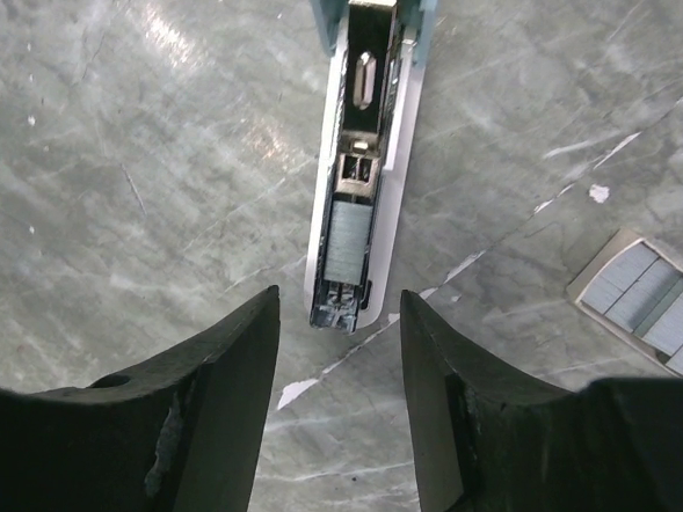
**Question:** distance camera pixel 128,182
A. 9.8 centimetres
B. 17.6 centimetres
C. 31.8 centimetres
**Answer:** B

**Question:** What is the depth value of pixel 674,301?
A. 7.2 centimetres
B. 14.8 centimetres
**Answer:** B

**Question:** how far pixel 419,154 from pixel 477,143
Report lengths in centimeters.
**Answer:** 2.0 centimetres

**Question:** What is the distance between the camera and pixel 477,143?
A. 26.5 centimetres
B. 8.8 centimetres
C. 15.3 centimetres
D. 46.1 centimetres
**Answer:** C

**Question:** How far away does pixel 612,109 sit from the point where this was shot?
A. 14.3 centimetres
B. 3.7 centimetres
C. 7.2 centimetres
**Answer:** A

**Question:** How far into the scene is pixel 419,154, counting from the camera?
A. 15.7 centimetres
B. 7.2 centimetres
**Answer:** A

